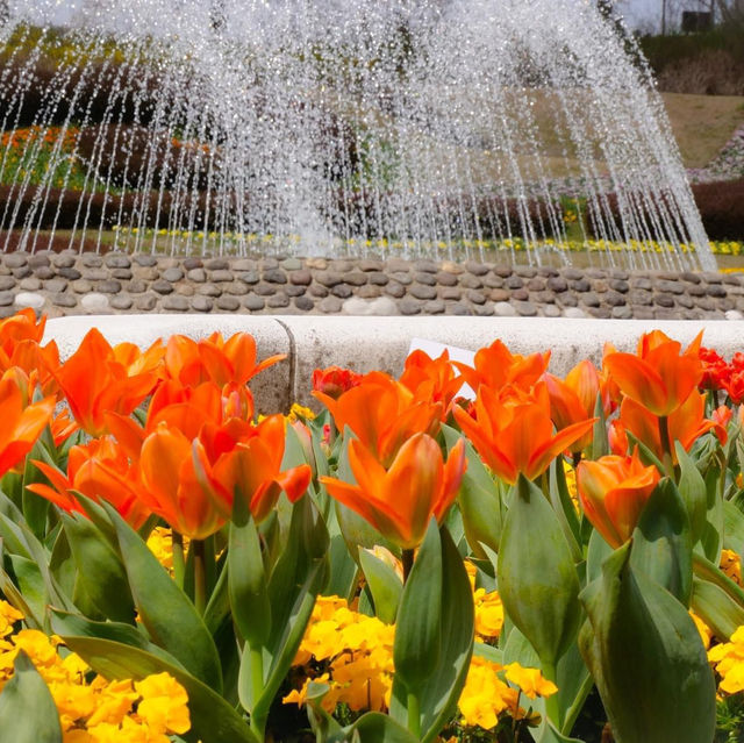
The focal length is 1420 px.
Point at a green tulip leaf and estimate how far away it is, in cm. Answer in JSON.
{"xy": [537, 576], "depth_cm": 90.5}
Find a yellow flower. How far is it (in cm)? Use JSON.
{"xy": [486, 694], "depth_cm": 89.5}
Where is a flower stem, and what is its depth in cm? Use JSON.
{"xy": [200, 576], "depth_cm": 97.8}
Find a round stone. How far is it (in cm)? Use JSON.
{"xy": [370, 306], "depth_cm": 489.4}
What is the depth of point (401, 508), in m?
0.90
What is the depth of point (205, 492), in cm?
90.0
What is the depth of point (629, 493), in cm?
93.5
